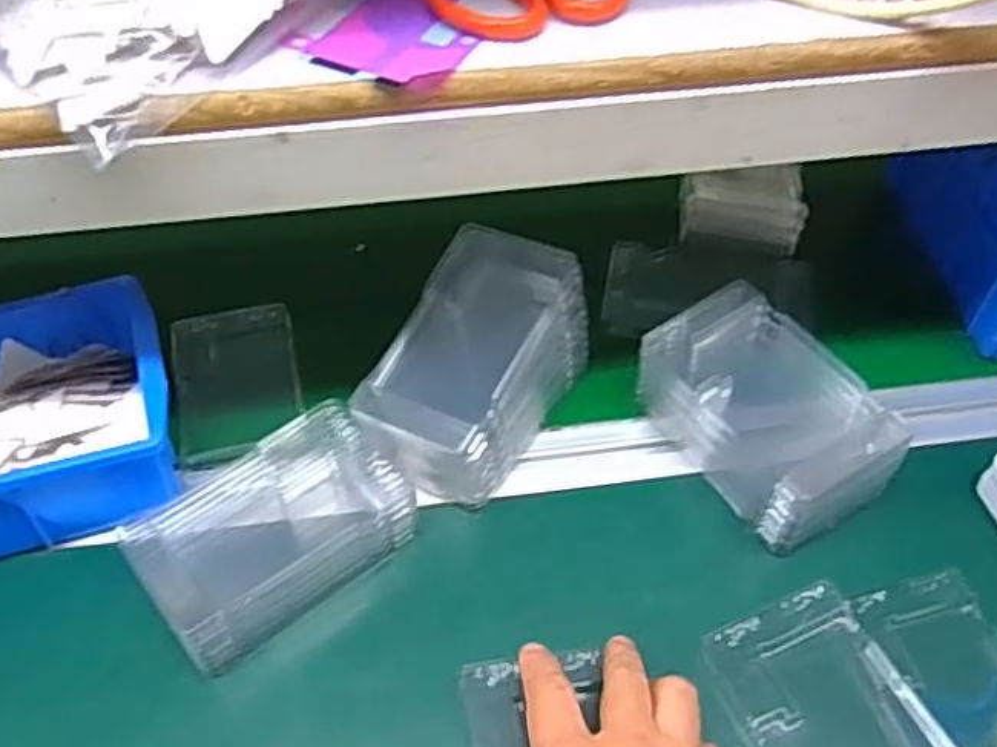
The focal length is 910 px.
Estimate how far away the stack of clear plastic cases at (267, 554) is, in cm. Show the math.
Edge pixels: (156, 610), (392, 453)
Actual size ≈ 14.4 cm
Size in pixels = √((392 − 156)² + (610 − 453)²) = 283 px
Depth = focal length × actual size / size in pixels = 910 × 14.4 / 283 = 46.3 cm
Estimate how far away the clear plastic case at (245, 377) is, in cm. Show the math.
Edge pixels: (228, 311), (228, 463)
Actual size ≈ 9.1 cm
Size in pixels = 463 − 311 = 152 px
Depth = focal length × actual size / size in pixels = 910 × 9.1 / 152 = 54.5 cm
